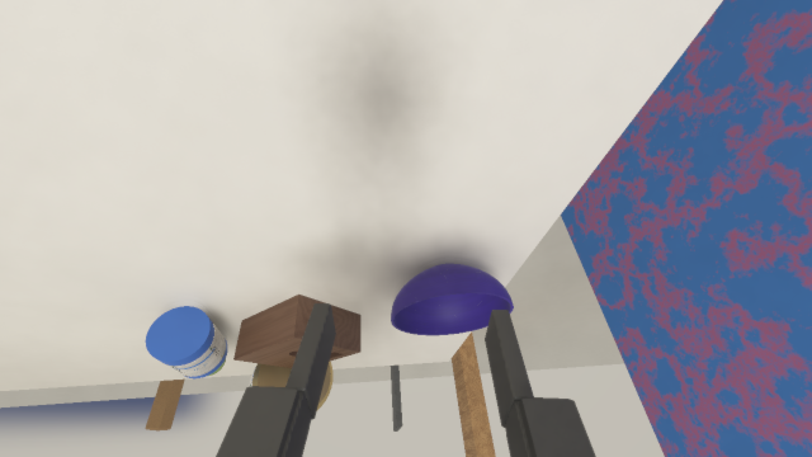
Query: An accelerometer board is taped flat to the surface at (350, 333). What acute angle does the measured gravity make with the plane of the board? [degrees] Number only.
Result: 0
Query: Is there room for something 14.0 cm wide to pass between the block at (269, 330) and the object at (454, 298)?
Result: nope
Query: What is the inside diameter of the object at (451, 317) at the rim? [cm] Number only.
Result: 8.9
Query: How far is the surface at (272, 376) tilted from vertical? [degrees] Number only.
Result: 0
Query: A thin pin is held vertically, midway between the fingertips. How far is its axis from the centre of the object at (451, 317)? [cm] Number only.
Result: 12.7
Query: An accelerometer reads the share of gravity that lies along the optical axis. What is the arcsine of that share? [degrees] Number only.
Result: 34
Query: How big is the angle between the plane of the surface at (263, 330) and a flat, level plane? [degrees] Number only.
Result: 90
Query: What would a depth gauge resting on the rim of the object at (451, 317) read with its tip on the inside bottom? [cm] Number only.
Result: 3.3
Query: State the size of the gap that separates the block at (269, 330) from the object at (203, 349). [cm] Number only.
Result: 1.4
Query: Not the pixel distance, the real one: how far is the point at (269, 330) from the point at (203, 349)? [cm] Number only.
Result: 5.4
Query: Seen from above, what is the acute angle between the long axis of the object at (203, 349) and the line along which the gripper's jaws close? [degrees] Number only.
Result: 78
